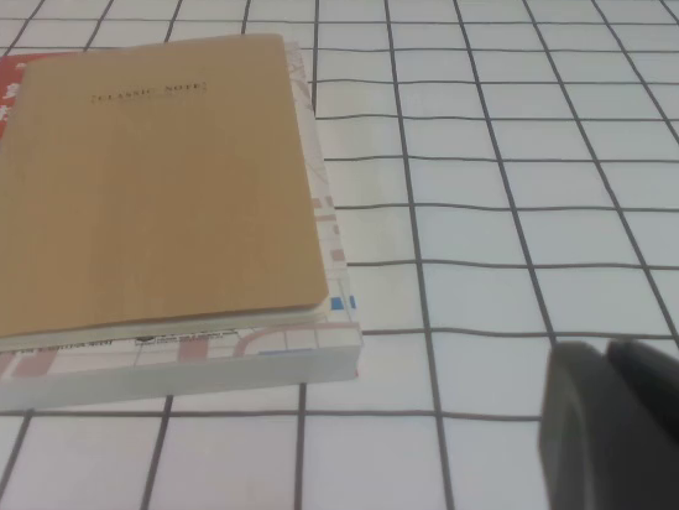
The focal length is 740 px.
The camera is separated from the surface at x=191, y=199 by 30.9 centimetres.
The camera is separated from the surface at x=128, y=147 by 33.7 centimetres.
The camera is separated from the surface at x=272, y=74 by 38.4 centimetres.
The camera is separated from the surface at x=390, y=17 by 50.3 centimetres.
